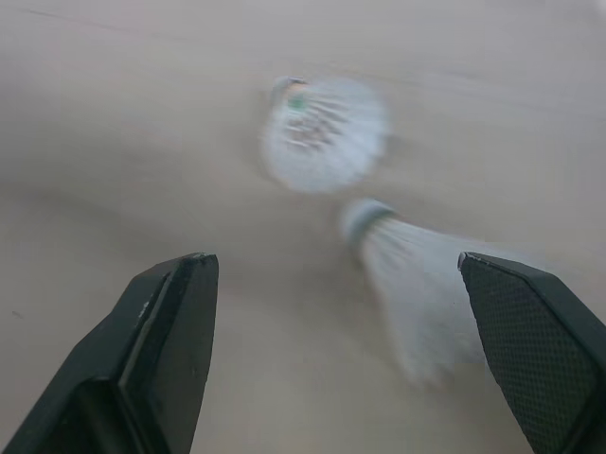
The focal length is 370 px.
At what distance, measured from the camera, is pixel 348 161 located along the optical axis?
0.225m

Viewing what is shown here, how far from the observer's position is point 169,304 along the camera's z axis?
0.068 metres

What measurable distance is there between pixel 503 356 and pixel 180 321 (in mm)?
69

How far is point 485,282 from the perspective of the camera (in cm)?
9.1

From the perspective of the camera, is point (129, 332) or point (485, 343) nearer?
point (129, 332)

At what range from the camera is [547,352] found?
0.066m

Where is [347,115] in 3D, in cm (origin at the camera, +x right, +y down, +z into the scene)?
(3.0, -7.6, 25.0)

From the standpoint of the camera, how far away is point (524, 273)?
0.253ft

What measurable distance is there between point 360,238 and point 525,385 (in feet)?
0.396

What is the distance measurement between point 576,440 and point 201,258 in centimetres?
7.8

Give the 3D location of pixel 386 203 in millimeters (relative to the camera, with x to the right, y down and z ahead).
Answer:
(46, -14, 205)

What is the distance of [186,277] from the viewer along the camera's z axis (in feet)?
0.250

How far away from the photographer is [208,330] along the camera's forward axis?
0.089m

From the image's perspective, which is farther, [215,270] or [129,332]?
[215,270]

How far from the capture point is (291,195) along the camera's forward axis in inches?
8.15

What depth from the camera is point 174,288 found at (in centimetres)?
7.2

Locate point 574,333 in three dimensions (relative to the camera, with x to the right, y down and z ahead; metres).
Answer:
(0.045, 0.017, 0.061)

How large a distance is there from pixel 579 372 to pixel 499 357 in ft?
0.080

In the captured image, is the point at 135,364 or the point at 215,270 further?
the point at 215,270

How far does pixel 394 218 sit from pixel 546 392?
5.39 inches

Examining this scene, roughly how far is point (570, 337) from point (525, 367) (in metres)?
0.015
